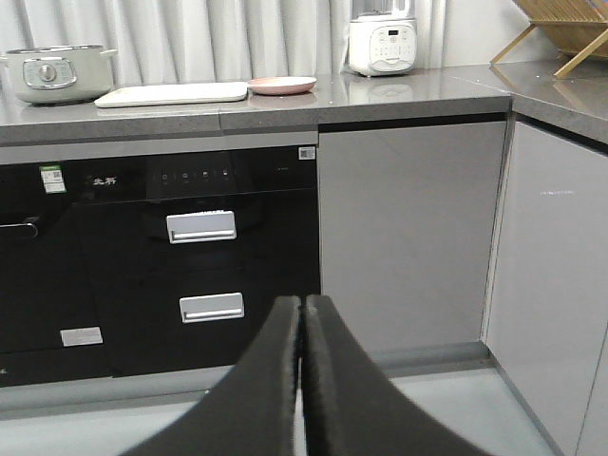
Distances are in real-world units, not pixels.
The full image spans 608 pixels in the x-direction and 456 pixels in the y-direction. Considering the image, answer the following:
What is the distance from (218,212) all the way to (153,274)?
24.2 cm

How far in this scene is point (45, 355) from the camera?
1270 mm

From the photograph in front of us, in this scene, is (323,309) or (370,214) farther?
(370,214)

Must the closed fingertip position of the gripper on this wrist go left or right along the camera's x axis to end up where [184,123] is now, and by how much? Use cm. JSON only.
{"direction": "left", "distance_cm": 27.0}

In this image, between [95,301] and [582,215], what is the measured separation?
3.736 ft

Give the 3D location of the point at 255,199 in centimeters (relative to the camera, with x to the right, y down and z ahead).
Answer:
(-12.3, -3.6, 116.4)

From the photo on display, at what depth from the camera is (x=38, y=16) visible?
1.522 metres

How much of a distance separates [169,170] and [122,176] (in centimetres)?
11.0

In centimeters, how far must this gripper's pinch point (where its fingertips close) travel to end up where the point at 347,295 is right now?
120.3

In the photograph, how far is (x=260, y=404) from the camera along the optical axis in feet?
0.232

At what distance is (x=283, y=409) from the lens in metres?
0.070

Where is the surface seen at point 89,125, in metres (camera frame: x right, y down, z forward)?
(-0.474, -0.194, 1.045)

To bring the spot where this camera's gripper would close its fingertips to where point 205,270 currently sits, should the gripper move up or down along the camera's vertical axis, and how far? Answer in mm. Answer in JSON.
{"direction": "down", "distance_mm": 118}

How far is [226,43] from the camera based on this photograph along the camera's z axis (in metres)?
1.615

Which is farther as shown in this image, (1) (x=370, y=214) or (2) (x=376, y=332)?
(2) (x=376, y=332)

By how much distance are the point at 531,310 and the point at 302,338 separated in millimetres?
1161

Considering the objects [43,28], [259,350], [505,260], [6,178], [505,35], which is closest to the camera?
[259,350]

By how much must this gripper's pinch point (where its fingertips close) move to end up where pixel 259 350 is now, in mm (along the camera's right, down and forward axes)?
(-9, -4, -31)

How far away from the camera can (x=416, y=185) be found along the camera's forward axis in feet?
3.811

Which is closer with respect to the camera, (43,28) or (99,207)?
(99,207)

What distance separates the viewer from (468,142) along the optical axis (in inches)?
44.43

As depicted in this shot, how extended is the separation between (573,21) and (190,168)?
1.164 metres

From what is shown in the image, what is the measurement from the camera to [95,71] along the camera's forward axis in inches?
49.35

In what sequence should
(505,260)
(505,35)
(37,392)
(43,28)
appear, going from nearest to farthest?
(505,260) → (37,392) → (43,28) → (505,35)

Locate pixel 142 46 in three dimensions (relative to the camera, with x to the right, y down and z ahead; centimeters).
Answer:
(-54.7, -56.8, 160.3)

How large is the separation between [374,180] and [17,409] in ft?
3.898

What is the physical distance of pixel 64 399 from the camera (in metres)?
1.339
